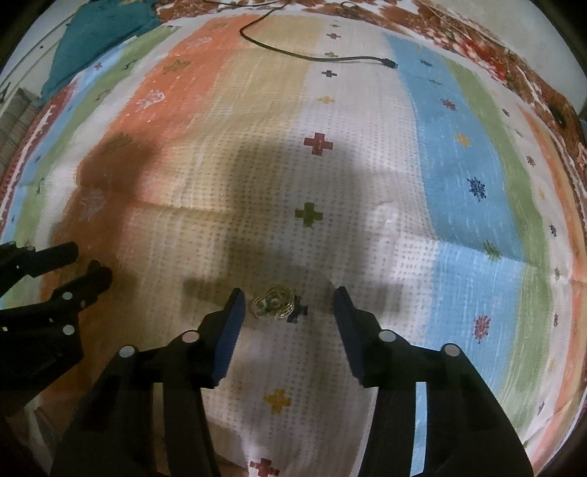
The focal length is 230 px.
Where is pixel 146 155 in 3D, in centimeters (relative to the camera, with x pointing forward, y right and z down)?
(15.0, -12.2, -7.0)

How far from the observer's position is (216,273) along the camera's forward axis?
12.6 cm

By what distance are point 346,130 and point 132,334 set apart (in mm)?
212

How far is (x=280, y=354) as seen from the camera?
112 millimetres

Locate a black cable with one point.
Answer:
(313, 58)

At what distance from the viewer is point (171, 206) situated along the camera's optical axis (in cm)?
13.8

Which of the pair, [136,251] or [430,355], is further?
[136,251]

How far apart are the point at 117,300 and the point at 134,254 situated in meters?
0.036

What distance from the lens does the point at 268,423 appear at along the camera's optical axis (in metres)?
0.099

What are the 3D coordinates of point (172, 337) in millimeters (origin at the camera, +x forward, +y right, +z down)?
(113, -72, 59)

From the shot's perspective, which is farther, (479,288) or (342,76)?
(342,76)

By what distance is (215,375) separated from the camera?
0.213ft

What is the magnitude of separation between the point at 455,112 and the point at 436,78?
0.249ft

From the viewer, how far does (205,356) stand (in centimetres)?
6.8

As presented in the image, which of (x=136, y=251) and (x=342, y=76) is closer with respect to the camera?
(x=136, y=251)

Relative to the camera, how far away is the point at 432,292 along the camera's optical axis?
4.59 inches

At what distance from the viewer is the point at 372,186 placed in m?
0.138

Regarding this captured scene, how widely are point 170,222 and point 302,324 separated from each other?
105 mm
